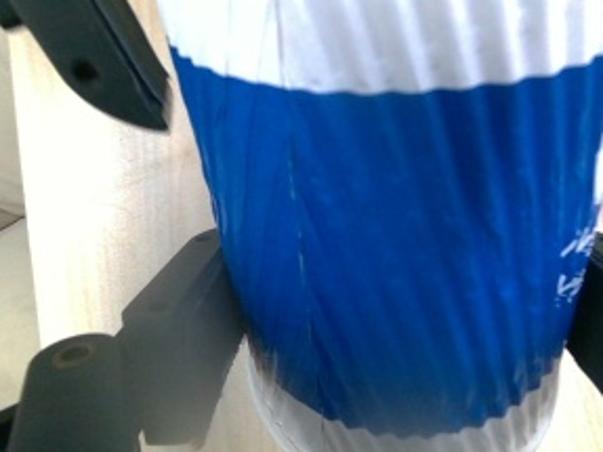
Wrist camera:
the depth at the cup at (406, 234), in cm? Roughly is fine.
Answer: 5 cm or so.
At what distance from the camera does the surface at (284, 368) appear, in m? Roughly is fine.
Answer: I'd estimate 0.07 m.
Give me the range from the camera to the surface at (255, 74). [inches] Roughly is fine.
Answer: Roughly 2 in from the viewpoint.
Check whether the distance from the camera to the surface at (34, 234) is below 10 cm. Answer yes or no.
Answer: No
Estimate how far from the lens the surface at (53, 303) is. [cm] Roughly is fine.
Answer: Depth: 20 cm.
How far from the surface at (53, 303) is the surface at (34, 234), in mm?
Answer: About 29 mm, straight-line.
